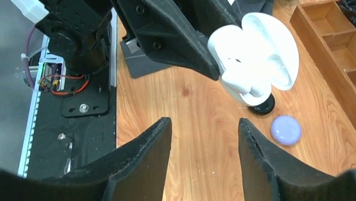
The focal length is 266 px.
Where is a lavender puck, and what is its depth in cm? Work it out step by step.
Pixel: (286, 130)
Endpoints: (274, 119), (297, 141)
Span in the image = √((297 − 274)² + (141 − 119)²) = 32 px
Physical span ≈ 4.9 cm
Distance from the camera = focal length × physical span ÷ span in the image = 266 × 4.9 ÷ 32 = 40.7 cm
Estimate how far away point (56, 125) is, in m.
0.40
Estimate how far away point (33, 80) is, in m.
0.44
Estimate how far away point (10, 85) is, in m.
0.42
